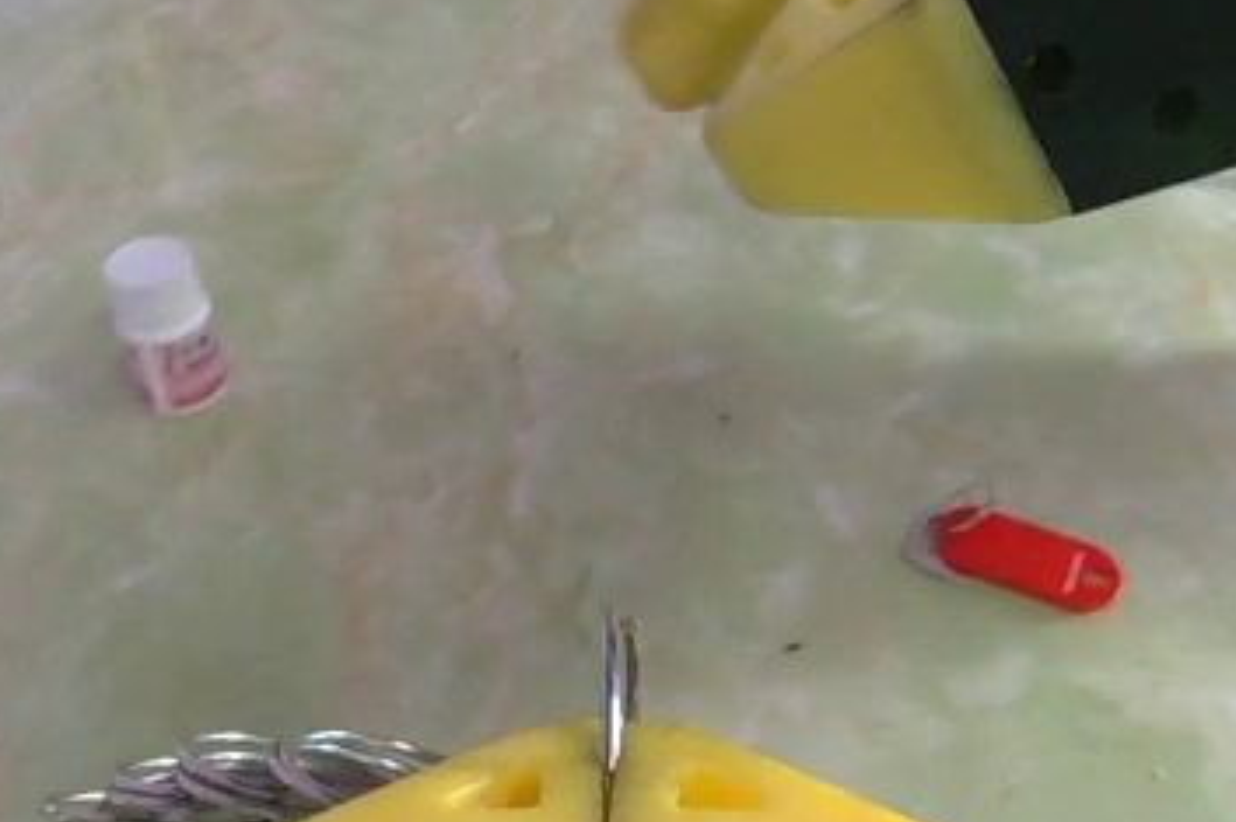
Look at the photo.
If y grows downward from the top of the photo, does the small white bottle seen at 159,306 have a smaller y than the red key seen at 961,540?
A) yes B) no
A
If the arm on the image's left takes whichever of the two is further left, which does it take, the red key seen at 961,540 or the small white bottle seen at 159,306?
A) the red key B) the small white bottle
B
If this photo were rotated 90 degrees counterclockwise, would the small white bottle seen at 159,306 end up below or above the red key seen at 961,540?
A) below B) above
A
